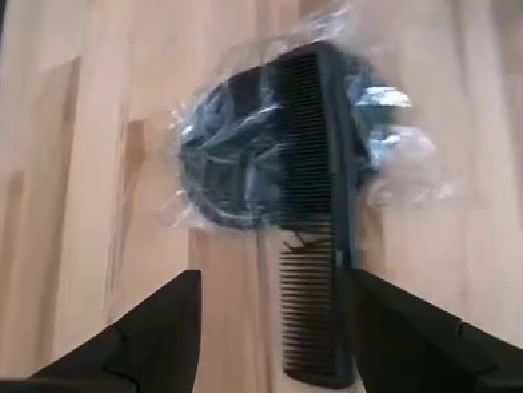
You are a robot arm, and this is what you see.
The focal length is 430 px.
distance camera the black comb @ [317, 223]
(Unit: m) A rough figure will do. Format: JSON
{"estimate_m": 0.16}
